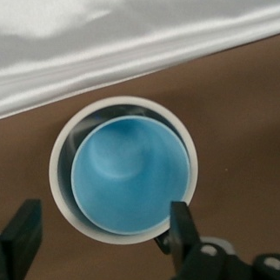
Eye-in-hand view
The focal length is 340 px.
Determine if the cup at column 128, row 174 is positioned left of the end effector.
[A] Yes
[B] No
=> B
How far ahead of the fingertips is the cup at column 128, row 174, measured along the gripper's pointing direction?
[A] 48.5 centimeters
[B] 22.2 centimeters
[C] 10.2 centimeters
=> C
